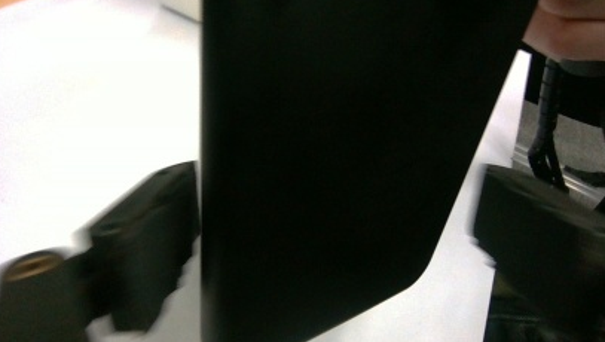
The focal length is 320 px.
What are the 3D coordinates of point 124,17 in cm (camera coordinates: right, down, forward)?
(-18.7, -16.2, 33.5)

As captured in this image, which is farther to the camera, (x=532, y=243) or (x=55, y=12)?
(x=55, y=12)

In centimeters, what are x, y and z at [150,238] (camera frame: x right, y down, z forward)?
(-3.0, 1.3, 6.3)

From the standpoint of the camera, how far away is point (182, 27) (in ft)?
1.102

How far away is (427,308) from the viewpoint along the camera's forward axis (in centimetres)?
20.1

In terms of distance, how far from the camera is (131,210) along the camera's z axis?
6.4 cm

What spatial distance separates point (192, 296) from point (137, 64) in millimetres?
221

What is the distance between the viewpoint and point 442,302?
0.204 metres

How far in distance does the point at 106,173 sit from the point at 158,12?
0.213 meters

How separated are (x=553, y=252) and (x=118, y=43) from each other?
1.188ft

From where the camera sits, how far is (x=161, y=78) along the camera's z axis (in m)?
0.289

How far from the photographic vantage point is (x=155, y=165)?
23.4 centimetres

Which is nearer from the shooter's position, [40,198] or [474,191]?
[40,198]

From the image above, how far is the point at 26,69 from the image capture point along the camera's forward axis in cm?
27.5

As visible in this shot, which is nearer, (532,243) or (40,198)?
(532,243)

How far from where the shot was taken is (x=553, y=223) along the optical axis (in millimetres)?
67

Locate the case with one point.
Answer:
[342,139]
